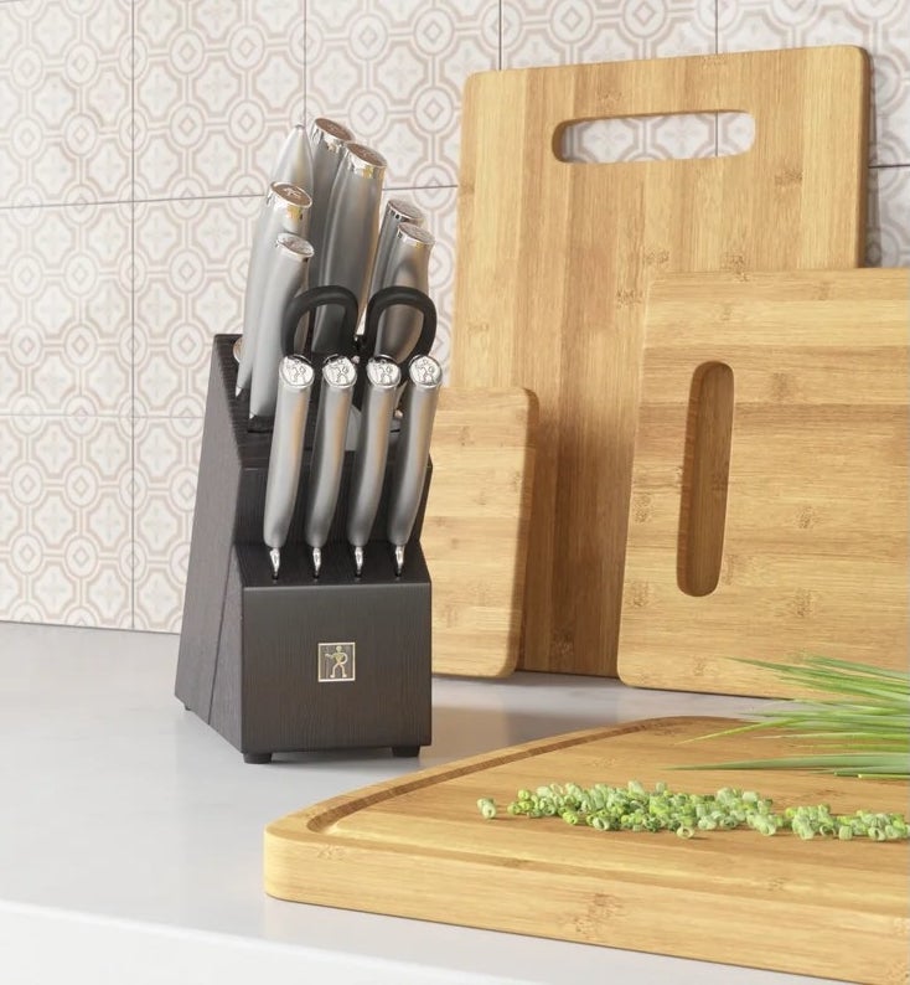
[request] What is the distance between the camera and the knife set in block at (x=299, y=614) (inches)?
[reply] 50.7 inches
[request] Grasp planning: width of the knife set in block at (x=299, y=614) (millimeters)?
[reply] 140 millimeters
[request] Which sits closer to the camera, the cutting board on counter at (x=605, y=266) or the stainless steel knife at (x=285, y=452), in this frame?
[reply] the stainless steel knife
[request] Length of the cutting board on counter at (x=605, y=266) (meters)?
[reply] 0.442 meters
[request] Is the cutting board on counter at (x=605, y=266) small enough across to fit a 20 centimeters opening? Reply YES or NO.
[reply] NO
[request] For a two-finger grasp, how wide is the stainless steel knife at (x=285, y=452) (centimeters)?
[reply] 1.7 centimeters
